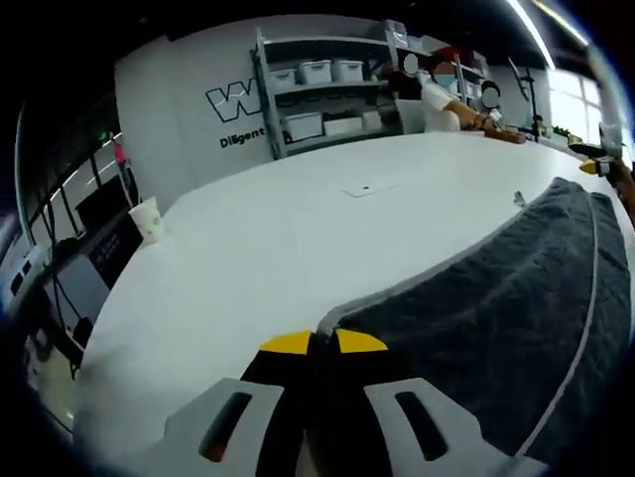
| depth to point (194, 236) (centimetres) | 31.5 |
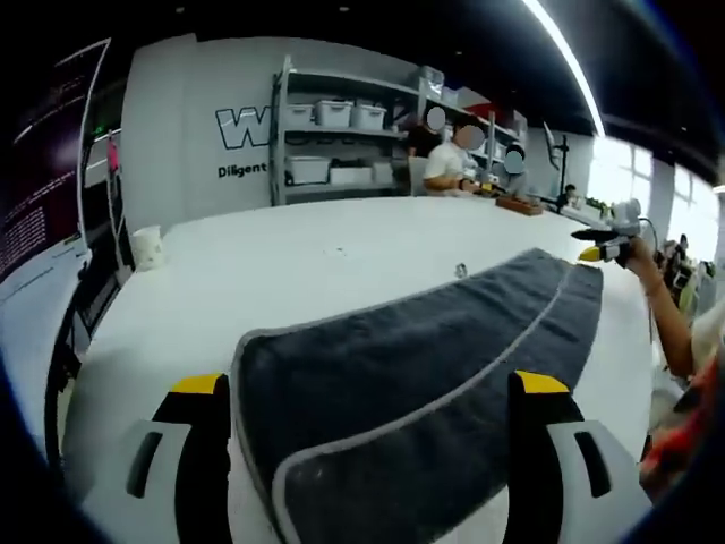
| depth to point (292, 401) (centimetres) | 16.5 |
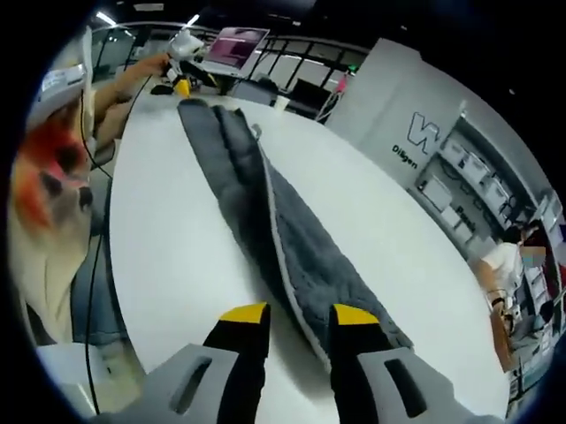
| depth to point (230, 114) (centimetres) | 48.0 |
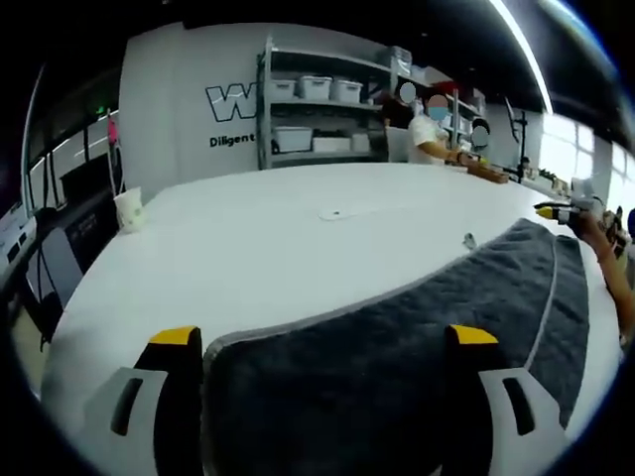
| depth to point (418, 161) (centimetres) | 136.7 |
